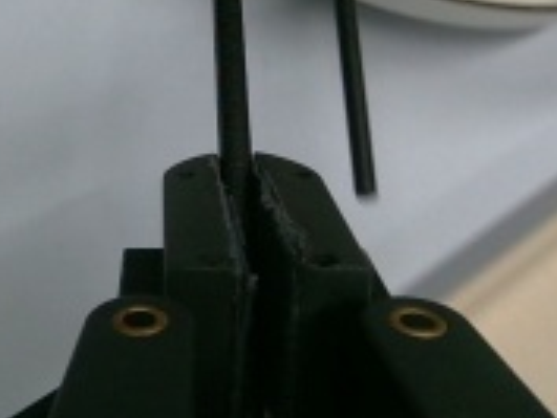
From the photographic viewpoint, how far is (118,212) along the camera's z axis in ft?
0.536

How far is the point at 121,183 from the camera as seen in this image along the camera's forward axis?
0.547 feet

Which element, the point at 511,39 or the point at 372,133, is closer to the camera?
the point at 372,133

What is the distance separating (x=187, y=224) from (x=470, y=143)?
0.135 meters

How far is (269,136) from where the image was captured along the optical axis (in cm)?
18.4

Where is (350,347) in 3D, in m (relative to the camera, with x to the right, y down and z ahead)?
(0.007, 0.015, 0.077)

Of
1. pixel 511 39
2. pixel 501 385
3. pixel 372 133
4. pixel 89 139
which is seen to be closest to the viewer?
pixel 501 385

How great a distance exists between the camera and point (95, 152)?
168 mm

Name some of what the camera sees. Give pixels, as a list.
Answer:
- thin black chopstick (225, 29)

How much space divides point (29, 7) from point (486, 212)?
136mm

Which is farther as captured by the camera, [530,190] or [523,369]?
[530,190]

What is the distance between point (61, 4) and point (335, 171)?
8.9cm

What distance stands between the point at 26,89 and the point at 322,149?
80 millimetres

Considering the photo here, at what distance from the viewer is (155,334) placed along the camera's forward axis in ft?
0.220

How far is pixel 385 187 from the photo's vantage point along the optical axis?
18.7cm

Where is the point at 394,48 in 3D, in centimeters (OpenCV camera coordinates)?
(3.4, -4.8, 20.9)

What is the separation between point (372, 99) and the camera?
0.199m

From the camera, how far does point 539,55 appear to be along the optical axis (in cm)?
22.4
